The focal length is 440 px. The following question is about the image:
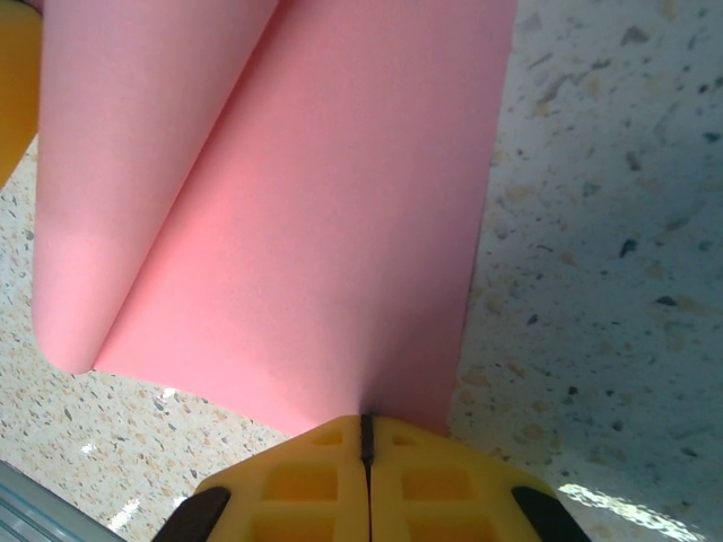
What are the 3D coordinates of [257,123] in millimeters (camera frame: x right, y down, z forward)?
(-18, -26, 75)

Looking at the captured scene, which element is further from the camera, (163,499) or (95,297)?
(163,499)

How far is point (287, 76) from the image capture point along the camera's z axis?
69mm

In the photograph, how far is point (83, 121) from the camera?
0.069 meters

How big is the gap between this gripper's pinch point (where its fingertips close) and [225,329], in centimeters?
4.0

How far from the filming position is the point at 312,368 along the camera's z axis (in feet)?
0.306

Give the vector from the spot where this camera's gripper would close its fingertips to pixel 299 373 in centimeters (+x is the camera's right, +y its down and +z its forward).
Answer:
(-1.5, -1.4, 0.3)

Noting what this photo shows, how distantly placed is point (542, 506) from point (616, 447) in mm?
21

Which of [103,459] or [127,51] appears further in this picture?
[103,459]

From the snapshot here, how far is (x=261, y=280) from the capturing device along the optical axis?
8.9 centimetres

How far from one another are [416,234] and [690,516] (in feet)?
0.204

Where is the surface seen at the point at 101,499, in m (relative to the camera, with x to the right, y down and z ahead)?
(-0.107, 0.092, 0.179)

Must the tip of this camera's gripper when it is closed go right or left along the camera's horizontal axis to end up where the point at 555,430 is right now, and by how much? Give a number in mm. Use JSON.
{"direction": "right", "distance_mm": 31}

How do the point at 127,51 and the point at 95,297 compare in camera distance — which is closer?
the point at 127,51

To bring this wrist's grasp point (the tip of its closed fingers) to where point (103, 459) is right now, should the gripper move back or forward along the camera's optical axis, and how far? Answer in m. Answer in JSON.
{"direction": "forward", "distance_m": 0.069}

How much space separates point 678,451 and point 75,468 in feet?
0.676

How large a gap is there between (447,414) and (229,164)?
0.062 m

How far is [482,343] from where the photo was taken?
7.4 cm

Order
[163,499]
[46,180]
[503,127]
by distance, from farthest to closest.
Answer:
[163,499] → [46,180] → [503,127]

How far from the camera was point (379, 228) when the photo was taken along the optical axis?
7.3 cm

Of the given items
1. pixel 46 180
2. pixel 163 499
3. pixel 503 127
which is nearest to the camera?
pixel 503 127

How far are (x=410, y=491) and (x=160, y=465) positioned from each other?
10.7cm

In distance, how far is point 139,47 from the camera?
0.196 feet

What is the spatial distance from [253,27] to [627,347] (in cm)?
7.1

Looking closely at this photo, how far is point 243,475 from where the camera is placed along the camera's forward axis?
67 mm

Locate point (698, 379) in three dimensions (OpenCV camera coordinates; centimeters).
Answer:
(4.7, 1.5, 6.1)

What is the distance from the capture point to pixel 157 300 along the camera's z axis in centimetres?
10.7
